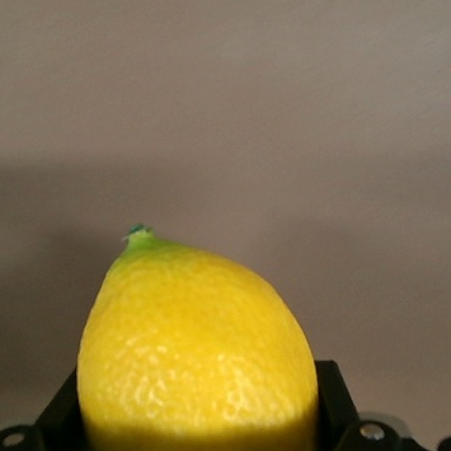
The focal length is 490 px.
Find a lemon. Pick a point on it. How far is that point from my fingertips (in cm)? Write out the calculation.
Where the fingertips would meet: at (208, 377), depth ~ 16.4 cm
Lemon: at (196, 377), depth ~ 11.5 cm
Forward = object depth - fingertip depth = 11.5 - 16.4 = -4.9 cm
Right of the fingertips ~ 0.0 cm
Down from the fingertips ~ -1.8 cm
Straight-line distance = sqrt(forward**2 + right**2 + down**2) = sqrt((-4.9)**2 + 0.0**2 + (-1.8)**2) = 5.2 cm
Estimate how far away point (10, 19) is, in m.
0.226
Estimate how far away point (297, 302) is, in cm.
25.9
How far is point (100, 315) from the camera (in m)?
0.129
